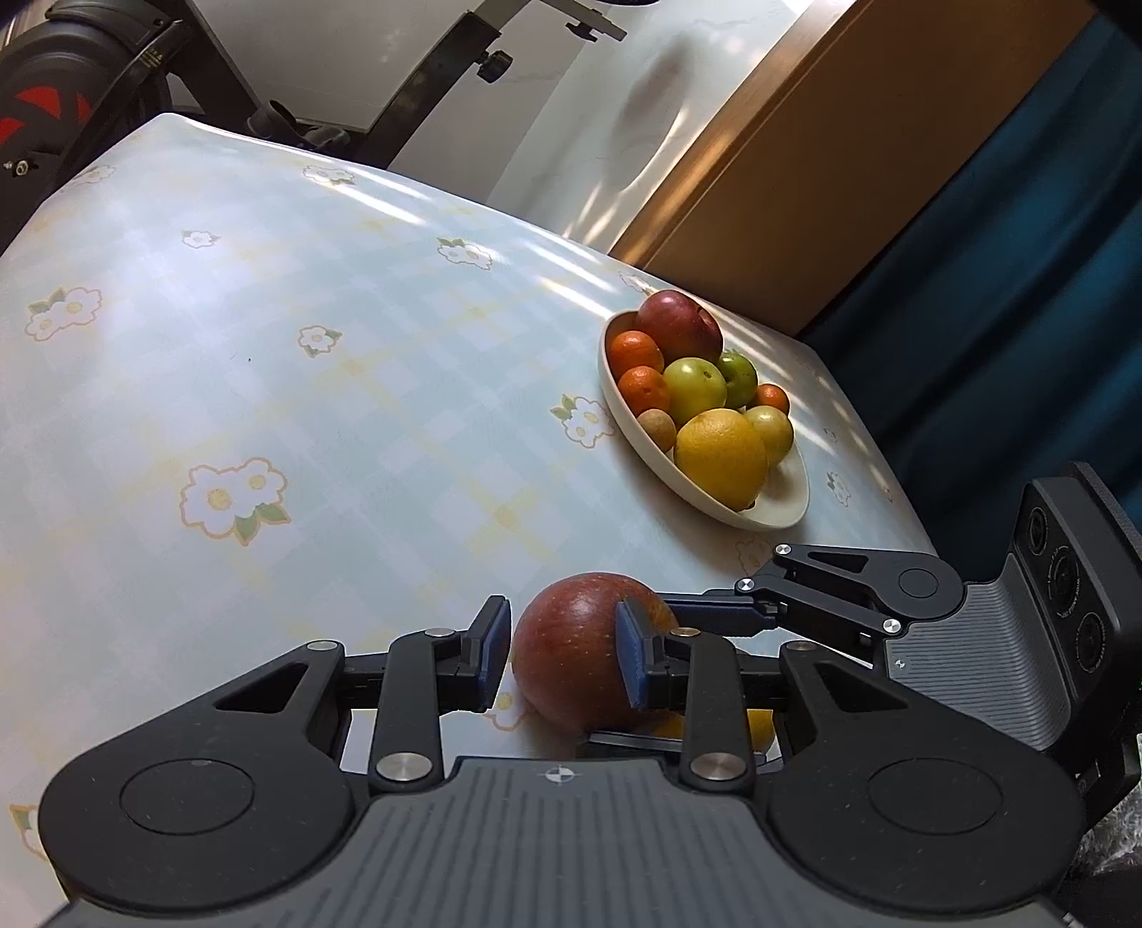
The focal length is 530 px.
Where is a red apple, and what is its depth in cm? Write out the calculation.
Pixel: (679, 327)
Edges: (651, 295), (705, 359)
Span in the image = sqrt((705 - 651)^2 + (359 - 295)^2) = 84 px
Actual span: about 6.0 cm
Distance from the camera = focal length * actual span / span in the image = 530 * 6.0 / 84 = 37.9 cm
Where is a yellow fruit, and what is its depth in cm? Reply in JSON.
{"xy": [719, 449], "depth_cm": 29.7}
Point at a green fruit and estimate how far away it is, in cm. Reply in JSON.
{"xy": [696, 385], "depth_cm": 34.0}
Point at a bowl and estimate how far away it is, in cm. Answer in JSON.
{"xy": [783, 500], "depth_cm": 37.9}
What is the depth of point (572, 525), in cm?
26.8
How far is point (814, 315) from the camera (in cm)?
71.5
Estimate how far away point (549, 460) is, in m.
0.287
